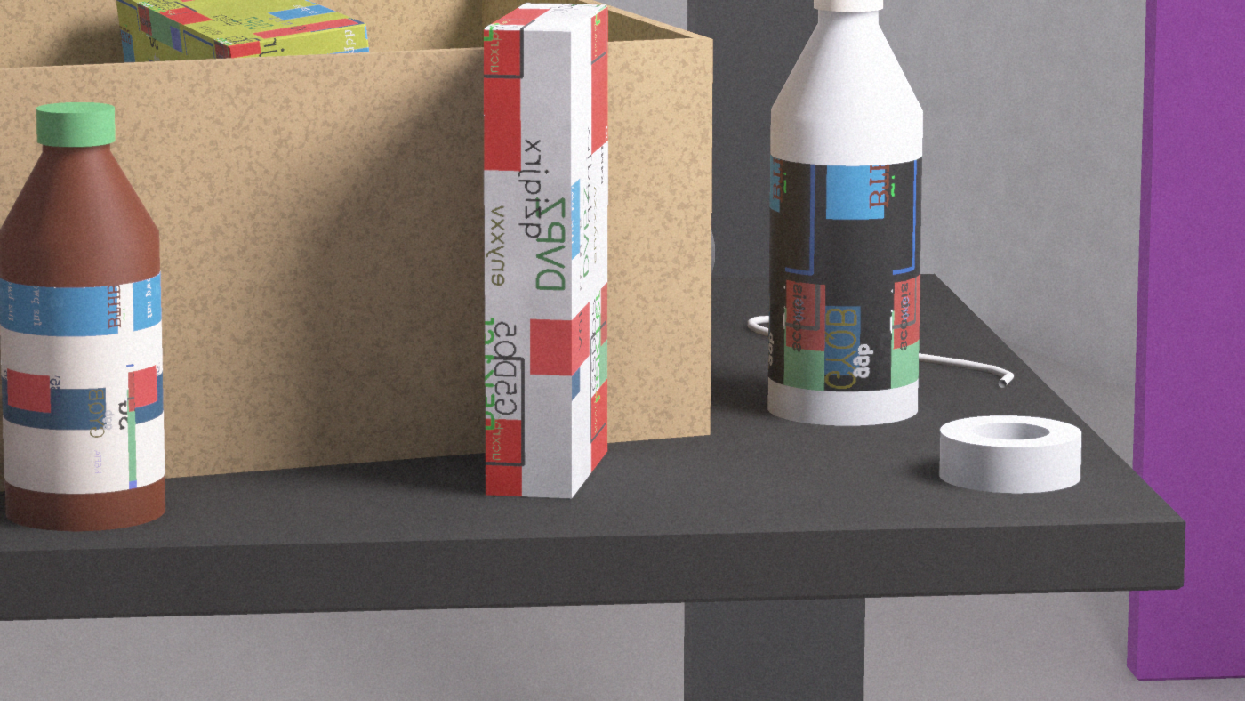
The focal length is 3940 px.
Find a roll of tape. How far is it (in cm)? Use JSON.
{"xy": [1010, 454], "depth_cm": 158.3}
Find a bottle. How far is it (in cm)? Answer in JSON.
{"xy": [845, 228], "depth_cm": 168.8}
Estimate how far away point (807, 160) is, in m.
1.69
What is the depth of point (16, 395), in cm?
152.1
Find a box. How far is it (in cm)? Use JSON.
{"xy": [545, 248], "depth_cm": 155.4}
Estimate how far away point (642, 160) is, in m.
1.65
